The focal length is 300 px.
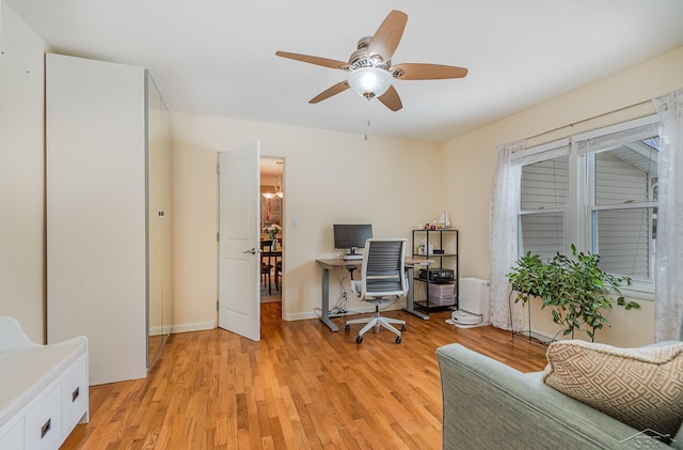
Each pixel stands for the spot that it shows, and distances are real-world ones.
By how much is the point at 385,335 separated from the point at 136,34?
10.8 feet

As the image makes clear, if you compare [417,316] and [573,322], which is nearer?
[573,322]

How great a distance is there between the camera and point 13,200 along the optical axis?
1793 millimetres

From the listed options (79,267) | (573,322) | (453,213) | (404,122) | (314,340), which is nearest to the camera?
(79,267)

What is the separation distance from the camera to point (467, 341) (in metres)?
3.06

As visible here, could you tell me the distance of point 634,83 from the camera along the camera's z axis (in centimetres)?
238

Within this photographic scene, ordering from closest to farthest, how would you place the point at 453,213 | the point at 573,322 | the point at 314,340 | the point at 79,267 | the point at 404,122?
the point at 79,267 → the point at 573,322 → the point at 314,340 → the point at 404,122 → the point at 453,213

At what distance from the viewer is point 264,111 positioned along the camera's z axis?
3320 millimetres

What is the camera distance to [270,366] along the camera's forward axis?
2.49 meters

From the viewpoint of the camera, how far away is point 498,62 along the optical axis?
2.32m

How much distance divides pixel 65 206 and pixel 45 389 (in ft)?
4.18

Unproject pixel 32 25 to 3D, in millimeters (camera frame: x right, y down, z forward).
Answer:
(-1951, -1260, 1892)

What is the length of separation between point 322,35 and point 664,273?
2914mm

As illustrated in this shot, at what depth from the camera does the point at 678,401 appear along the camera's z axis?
646 millimetres

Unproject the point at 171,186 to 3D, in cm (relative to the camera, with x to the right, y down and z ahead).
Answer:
(-185, -42, 326)

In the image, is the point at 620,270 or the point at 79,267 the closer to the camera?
the point at 79,267

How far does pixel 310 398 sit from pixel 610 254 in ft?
9.29

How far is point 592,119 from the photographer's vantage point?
2670 mm

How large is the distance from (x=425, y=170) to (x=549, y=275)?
7.57 ft

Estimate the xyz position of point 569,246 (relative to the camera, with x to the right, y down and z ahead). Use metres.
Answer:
(2.21, 0.21, 2.90)

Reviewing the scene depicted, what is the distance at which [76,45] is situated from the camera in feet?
6.95

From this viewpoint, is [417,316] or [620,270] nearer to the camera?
[620,270]

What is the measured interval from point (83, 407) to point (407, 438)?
1.83m
